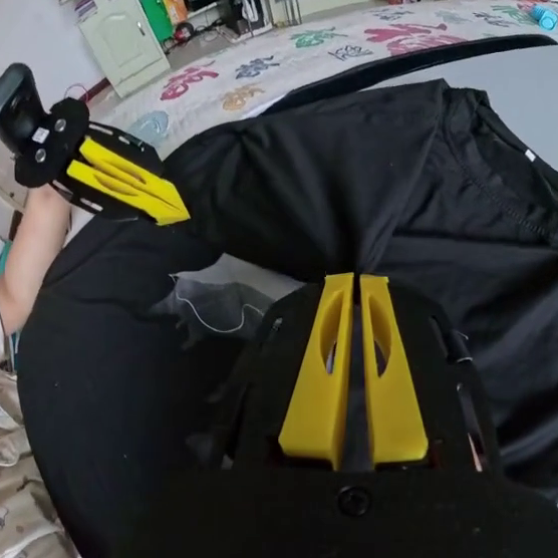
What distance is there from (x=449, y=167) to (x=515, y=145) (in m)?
0.108

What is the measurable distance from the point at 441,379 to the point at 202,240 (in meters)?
0.285

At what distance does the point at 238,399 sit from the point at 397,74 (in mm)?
508

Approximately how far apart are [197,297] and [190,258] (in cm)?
4.9

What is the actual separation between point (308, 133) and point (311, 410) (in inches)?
13.05

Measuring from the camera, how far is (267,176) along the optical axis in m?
0.310

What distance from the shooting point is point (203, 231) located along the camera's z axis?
0.314 m

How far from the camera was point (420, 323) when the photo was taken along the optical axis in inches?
3.25

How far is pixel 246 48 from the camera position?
555 mm

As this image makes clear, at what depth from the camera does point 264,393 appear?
0.074 metres

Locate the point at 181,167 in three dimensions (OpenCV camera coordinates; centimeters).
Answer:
(-13.9, -14.9, 36.9)

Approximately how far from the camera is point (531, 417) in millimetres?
139

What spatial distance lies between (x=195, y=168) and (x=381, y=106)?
0.260 meters

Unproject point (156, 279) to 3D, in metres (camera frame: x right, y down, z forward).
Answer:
(-0.139, 0.000, 0.310)

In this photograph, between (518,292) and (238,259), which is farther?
(238,259)

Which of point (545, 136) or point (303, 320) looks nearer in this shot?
point (303, 320)

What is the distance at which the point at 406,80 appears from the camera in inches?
13.88

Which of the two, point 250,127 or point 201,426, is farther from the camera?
point 250,127

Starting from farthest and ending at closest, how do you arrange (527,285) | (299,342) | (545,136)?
(545,136)
(527,285)
(299,342)

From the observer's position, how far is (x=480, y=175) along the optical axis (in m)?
0.242

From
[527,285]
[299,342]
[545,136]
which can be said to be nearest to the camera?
[299,342]

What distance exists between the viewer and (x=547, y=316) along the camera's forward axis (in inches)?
6.40

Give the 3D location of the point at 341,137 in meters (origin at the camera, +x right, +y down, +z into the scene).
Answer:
(0.067, -0.169, 0.308)
